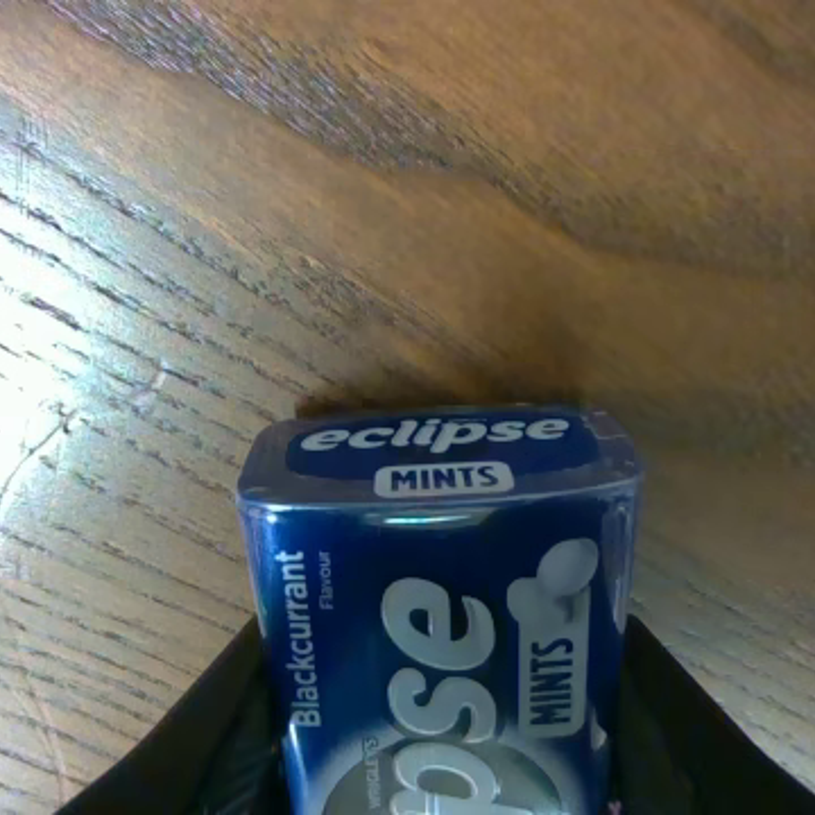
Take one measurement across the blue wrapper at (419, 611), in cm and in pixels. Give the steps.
Real size ≈ 3.5 cm
Opposite edges: (259, 611), (625, 611)
Apparent size = 625 − 259 = 366 px
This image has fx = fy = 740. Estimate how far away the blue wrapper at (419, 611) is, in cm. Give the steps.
Depth = focal length × real size ÷ apparent size = 740 × 3.5 ÷ 366 = 7.1 cm
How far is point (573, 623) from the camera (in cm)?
7.0
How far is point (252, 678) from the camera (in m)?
0.073
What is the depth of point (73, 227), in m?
0.078
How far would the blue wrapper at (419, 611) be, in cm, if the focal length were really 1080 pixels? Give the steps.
Depth = focal length × real size ÷ apparent size = 1080 × 3.5 ÷ 366 = 10.3 cm
